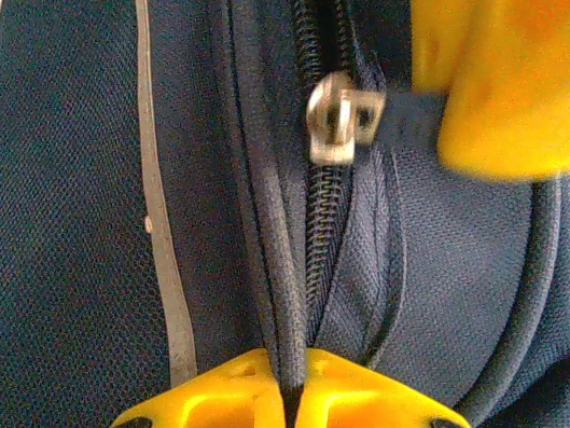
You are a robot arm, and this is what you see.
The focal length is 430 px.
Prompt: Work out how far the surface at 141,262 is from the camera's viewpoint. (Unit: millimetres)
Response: Depth: 111 millimetres.

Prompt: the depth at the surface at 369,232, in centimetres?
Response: 9.6 centimetres from the camera.

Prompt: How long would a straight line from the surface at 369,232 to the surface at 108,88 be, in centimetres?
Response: Roughly 8.7 centimetres.

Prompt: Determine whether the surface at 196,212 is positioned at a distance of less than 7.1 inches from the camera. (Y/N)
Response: Y

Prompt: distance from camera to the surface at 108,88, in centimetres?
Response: Close to 12.5 centimetres.

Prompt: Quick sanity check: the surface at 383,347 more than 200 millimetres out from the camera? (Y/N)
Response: N

